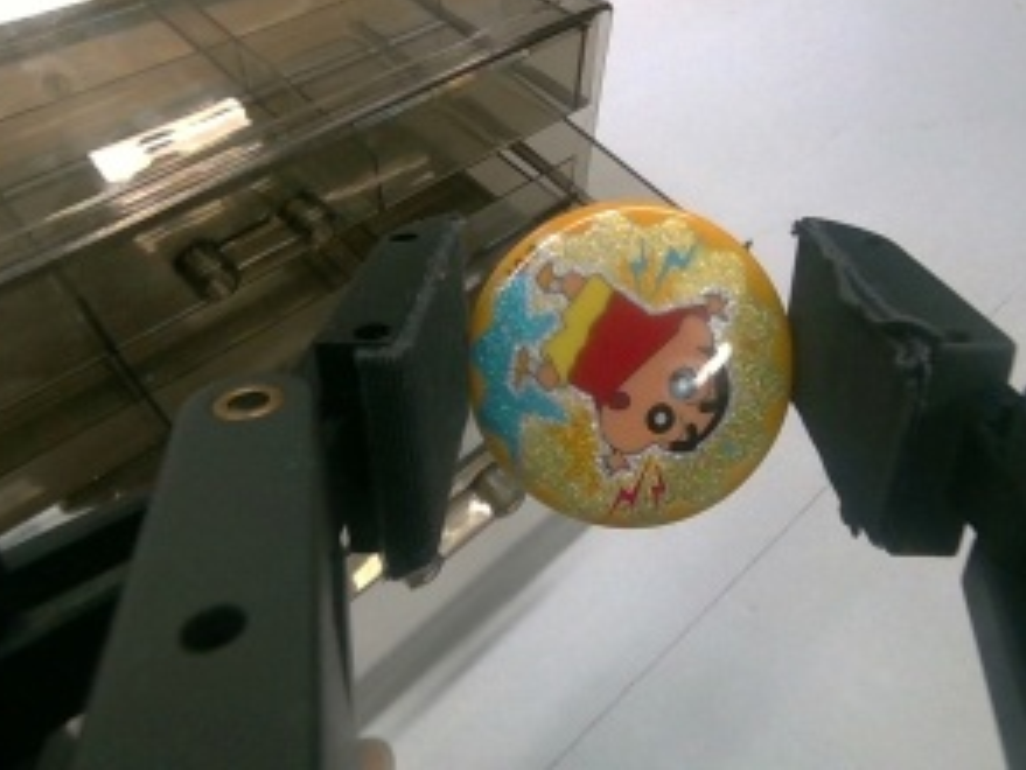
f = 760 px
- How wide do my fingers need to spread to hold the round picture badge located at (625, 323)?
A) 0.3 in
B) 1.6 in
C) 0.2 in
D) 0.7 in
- B) 1.6 in
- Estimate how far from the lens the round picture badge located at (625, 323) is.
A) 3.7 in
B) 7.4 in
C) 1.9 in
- A) 3.7 in
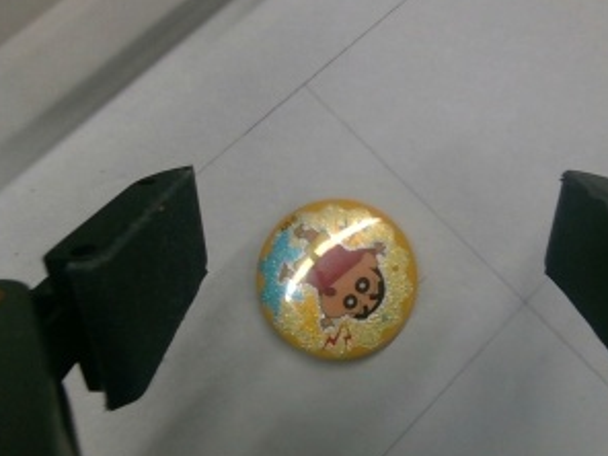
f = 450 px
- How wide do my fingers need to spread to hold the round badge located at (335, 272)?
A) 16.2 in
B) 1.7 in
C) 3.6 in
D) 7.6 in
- B) 1.7 in
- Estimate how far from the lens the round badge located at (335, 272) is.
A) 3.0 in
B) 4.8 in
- B) 4.8 in
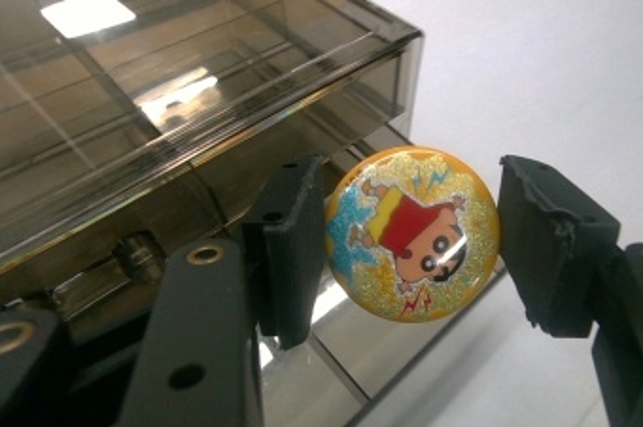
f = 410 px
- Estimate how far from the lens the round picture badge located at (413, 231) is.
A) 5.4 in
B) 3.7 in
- B) 3.7 in
